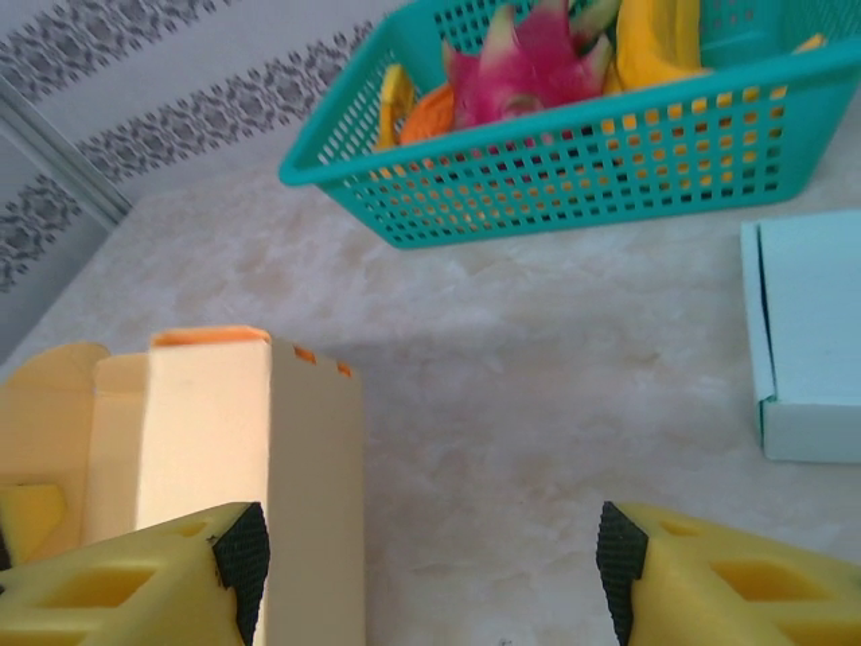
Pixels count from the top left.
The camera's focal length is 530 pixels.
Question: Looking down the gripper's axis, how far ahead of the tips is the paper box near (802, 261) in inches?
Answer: 5.8 inches

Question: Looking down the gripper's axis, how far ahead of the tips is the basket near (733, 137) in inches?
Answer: 8.2 inches

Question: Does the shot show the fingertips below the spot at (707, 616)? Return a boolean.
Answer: false

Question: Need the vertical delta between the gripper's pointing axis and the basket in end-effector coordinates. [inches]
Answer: 1.7 inches up

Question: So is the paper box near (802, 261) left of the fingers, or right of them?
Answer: right

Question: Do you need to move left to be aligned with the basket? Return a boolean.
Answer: false

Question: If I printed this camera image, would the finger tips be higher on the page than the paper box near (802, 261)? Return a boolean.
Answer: false

